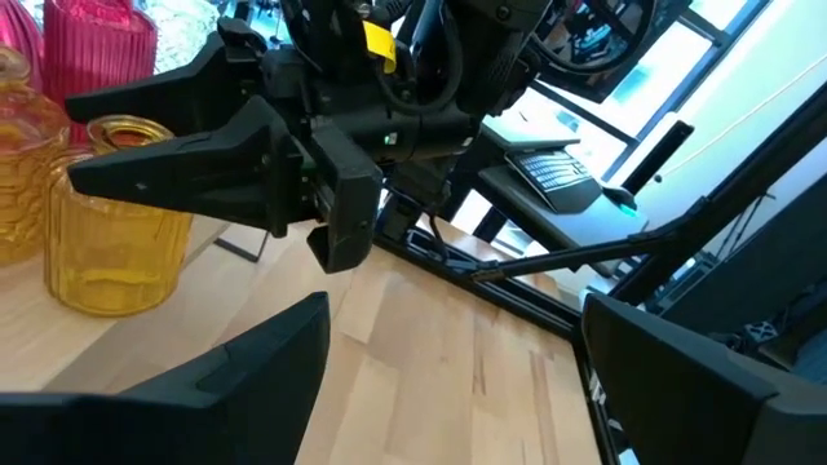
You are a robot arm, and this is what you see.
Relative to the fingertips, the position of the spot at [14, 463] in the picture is lower.
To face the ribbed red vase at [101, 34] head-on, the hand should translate 18.1 cm left and 8.2 cm up.
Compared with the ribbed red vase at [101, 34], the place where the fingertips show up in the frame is lower.
